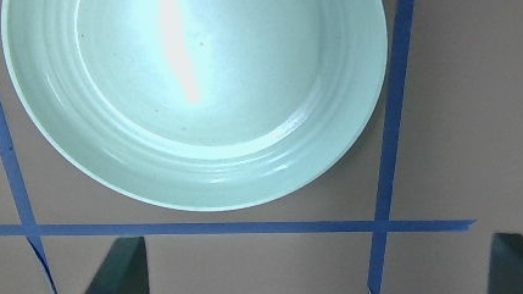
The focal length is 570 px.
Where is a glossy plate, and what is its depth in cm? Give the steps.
Location: (195, 27)
Endpoints: (3, 33), (385, 33)
Span in the image = 385 - 3 = 382 px
Physical span ~ 19.2 cm
Distance = focal length * physical span / span in the image = 570 * 19.2 / 382 = 28.6 cm
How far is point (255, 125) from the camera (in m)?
0.333
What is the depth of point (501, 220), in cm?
37.9
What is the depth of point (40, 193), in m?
0.368
